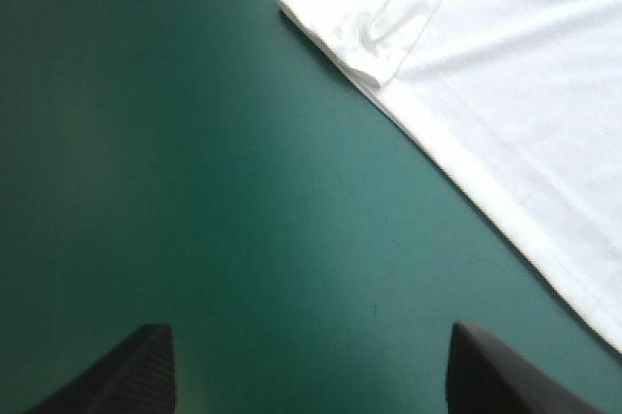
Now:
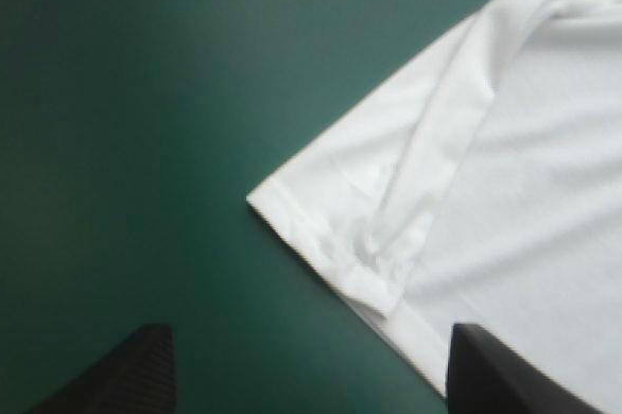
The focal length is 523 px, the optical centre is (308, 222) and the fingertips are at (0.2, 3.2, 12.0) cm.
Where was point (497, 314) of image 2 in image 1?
[470, 92]
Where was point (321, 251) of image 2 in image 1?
[333, 33]
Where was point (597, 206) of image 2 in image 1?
[560, 15]
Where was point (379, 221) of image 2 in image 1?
[381, 16]
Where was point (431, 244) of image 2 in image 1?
[422, 40]
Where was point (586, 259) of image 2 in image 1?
[546, 55]
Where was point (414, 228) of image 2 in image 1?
[410, 25]
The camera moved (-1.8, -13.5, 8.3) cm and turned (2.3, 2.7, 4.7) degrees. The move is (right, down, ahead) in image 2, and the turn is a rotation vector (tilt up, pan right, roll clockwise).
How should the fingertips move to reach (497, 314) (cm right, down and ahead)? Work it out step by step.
In image 1: (470, 92)
Lens distortion: small
Corrected for the turn = (470, 92) rotated by (-2.3, -2.7, -4.7) degrees = (432, 104)
Disparity in y = 104 - 314 = -210 px
Pixels from centre = 104 - 222 = -118 px
Depth = (focal length × move down - pixels from centre × move ahead) / disparity = (523 × (-13.5) - (-118) × 8.3) / (-210) = (-7060.5 - (-979.4)) / (-210) = -6081.1 / (-210) = 29.0 cm
Right of the camera ≈ 10.3 cm
Down from the camera ≈ 5.1 cm
From the fingertips = (right, down, depth) - fingertips = (10.3, 5.1, 29.0) - (0.2, 3.2, 12.0) = (10.1, 1.9, 17.0) cm
Between the fingers? no
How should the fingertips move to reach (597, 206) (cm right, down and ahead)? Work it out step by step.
In image 1: (560, 15)
Lens distortion: small
Corrected for the turn = (560, 15) rotated by (-2.3, -2.7, -4.7) degrees = (511, 25)
Disparity in y = 25 - 206 = -181 px
Pixels from centre = 25 - 222 = -197 px
Depth = (focal length × move down - pixels from centre × move ahead) / disparity = (523 × (-13.5) - (-197) × 8.3) / (-181) = (-7060.5 - (-1635.1)) / (-181) = -5425.4 / (-181) = 30.0 cm
Right of the camera ≈ 16.3 cm
Down from the camera ≈ -0.9 cm
From the fingertips = (right, down, depth) - fingertips = (16.3, -0.9, 30.0) - (0.2, 3.2, 12.0) = (16.1, -4.1, 18.0) cm
Between the fingers? no
